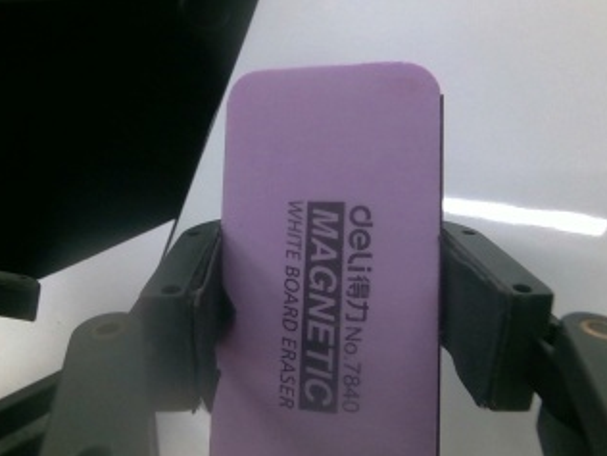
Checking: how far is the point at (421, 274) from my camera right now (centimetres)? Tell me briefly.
8 cm or so.

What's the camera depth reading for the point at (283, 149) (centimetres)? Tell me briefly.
Depth: 9 cm.

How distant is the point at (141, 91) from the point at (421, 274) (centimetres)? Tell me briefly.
Looks like 90 cm.

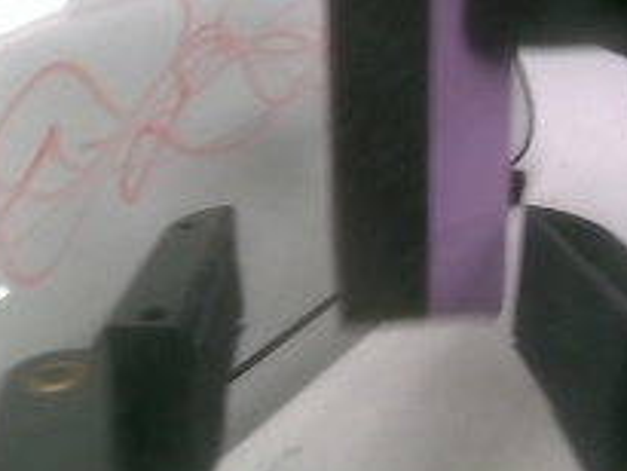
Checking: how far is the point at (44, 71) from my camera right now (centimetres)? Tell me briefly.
17 cm or so.

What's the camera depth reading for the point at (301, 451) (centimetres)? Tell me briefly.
Depth: 21 cm.

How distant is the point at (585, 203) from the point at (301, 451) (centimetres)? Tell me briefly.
Looks like 21 cm.

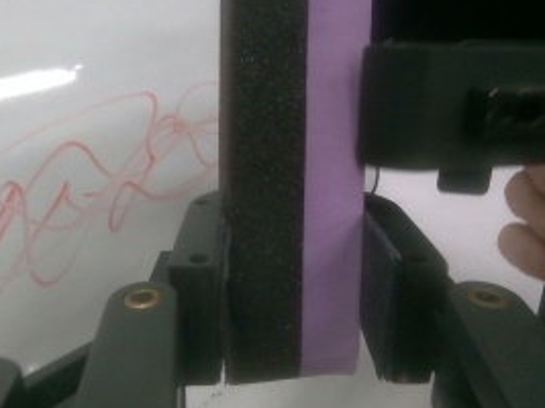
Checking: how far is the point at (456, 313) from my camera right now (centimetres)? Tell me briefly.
6 cm or so.

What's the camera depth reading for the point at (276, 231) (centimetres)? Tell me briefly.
Depth: 8 cm.

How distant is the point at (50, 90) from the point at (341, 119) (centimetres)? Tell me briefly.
Looks like 14 cm.

